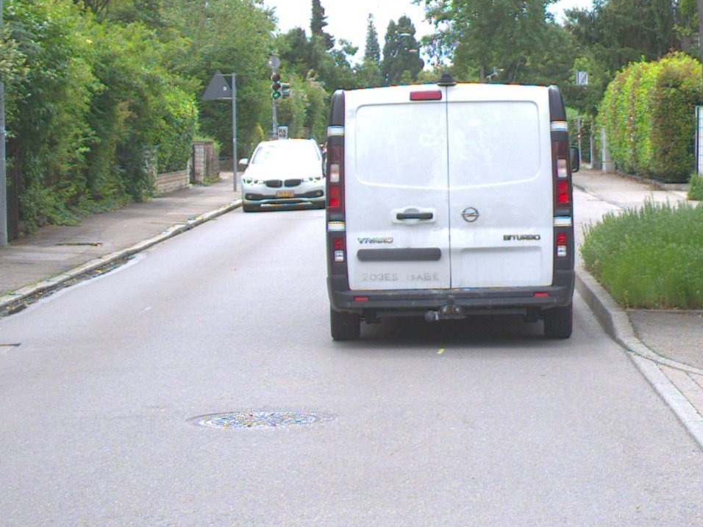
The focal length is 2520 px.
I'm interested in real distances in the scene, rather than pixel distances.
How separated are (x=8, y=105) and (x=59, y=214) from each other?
586 centimetres

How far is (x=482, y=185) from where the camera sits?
703 inches

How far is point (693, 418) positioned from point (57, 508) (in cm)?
444

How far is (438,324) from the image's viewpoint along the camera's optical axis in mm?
17884

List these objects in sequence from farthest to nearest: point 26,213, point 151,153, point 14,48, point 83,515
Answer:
point 151,153 → point 26,213 → point 14,48 → point 83,515

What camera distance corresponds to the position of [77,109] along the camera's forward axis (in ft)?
128

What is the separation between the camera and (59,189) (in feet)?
129

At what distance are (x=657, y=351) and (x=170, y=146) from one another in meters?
35.4

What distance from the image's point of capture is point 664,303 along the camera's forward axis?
19.8m

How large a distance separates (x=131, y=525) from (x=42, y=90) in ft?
91.8

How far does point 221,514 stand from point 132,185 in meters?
38.9

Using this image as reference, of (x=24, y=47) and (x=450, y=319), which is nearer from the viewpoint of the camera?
(x=450, y=319)

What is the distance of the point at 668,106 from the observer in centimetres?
6379

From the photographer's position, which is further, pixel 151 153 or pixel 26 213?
pixel 151 153

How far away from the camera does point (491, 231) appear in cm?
1788

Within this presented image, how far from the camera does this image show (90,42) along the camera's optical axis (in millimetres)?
39180

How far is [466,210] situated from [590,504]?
7.00 meters

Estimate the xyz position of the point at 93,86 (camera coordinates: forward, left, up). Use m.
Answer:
(41.27, 4.20, 2.88)

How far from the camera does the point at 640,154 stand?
7112 centimetres

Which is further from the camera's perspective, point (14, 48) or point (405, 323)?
point (14, 48)

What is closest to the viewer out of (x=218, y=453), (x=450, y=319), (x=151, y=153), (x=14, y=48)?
(x=218, y=453)

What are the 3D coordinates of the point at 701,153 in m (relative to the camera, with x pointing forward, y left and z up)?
(61.06, -8.51, 2.65)

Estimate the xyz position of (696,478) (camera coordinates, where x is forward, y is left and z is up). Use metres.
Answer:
(11.68, -1.60, -0.99)
